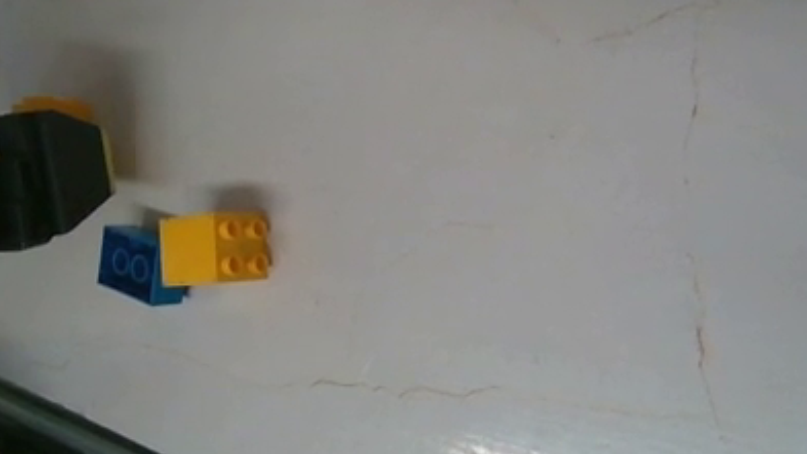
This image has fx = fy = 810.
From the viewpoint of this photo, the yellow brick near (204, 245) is 0.36 metres away.
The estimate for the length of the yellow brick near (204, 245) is 0.05 metres.
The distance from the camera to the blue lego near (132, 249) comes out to 0.41 metres.
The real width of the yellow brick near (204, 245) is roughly 0.03 metres.
